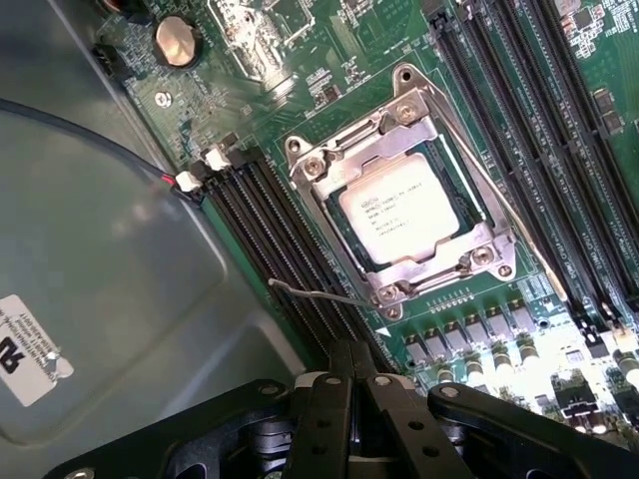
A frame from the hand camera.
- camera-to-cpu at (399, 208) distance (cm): 17.2
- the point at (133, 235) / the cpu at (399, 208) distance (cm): 11.6
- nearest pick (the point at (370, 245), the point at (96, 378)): point at (96, 378)
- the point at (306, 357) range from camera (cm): 22.9
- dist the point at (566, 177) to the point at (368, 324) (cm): 11.3
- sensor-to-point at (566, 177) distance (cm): 15.3
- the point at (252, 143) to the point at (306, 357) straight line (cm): 12.4
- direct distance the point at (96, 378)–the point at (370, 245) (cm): 12.0
